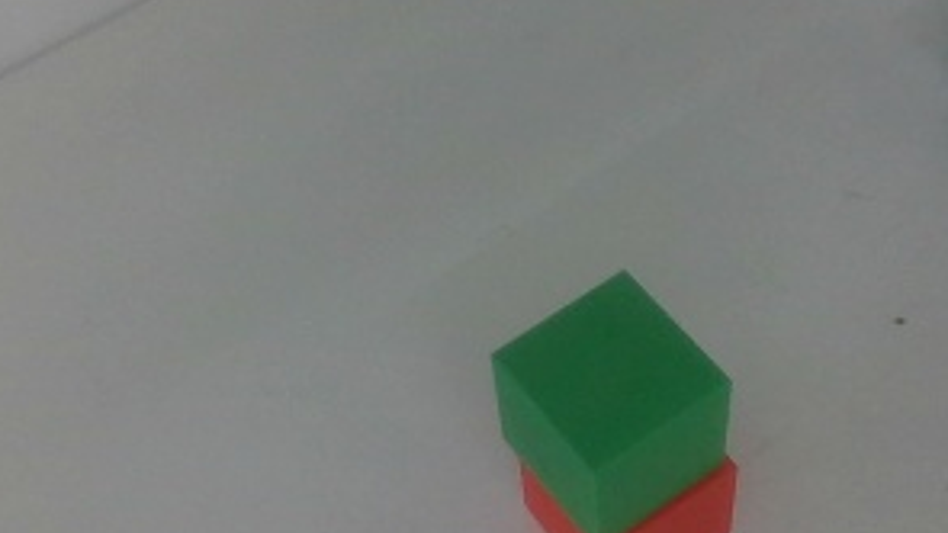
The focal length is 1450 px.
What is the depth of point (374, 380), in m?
0.554
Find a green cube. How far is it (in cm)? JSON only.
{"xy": [615, 393], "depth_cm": 40.9}
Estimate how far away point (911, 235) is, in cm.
56.1
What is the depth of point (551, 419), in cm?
40.7
